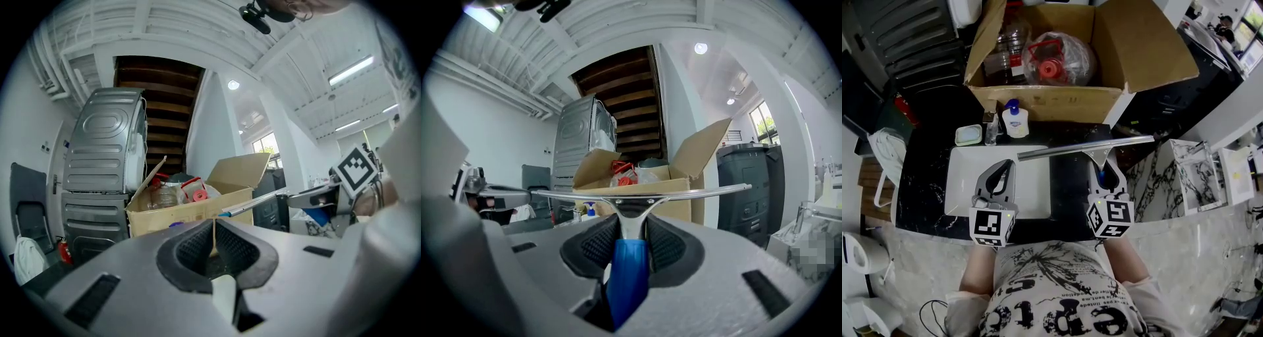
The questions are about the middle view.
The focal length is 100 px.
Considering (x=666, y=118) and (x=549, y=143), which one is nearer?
(x=666, y=118)

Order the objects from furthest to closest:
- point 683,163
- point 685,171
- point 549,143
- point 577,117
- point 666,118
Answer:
point 549,143 > point 666,118 > point 577,117 > point 683,163 > point 685,171

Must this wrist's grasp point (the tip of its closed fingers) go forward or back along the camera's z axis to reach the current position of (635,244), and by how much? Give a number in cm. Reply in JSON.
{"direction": "back", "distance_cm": 2.8}

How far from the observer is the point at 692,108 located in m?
0.53

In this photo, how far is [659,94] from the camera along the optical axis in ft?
5.08

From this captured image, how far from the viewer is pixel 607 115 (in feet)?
3.54

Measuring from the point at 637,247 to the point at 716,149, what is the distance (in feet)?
1.09

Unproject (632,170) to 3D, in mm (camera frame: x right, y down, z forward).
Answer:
(0, 21, 470)

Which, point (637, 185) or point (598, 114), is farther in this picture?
point (598, 114)

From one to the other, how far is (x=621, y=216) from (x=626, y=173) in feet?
1.29

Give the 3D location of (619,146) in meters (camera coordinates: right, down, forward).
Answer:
(-0.317, -0.469, 2.353)

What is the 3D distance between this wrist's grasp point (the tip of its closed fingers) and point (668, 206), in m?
0.25

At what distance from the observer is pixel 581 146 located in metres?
0.78

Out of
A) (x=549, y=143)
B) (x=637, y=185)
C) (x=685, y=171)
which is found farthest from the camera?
(x=549, y=143)

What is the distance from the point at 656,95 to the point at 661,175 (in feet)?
4.21

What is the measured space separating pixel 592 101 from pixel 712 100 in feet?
9.07

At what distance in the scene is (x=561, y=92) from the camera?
140.0 cm

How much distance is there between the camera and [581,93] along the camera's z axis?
1.36m

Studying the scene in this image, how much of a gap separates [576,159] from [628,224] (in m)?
0.84

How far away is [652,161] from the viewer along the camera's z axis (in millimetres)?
1238

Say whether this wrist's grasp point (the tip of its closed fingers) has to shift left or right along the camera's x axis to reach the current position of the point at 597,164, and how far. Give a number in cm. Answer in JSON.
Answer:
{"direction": "left", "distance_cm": 20.1}

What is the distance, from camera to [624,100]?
1.46m

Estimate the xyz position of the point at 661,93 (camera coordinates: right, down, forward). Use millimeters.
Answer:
(536, -1303, 1521)

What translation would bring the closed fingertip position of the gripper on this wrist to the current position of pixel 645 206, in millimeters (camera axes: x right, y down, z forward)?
(22, -6, 4)

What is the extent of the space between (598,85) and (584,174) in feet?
5.55

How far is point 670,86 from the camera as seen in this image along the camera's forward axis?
37.46 inches

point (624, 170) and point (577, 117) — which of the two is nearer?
point (624, 170)
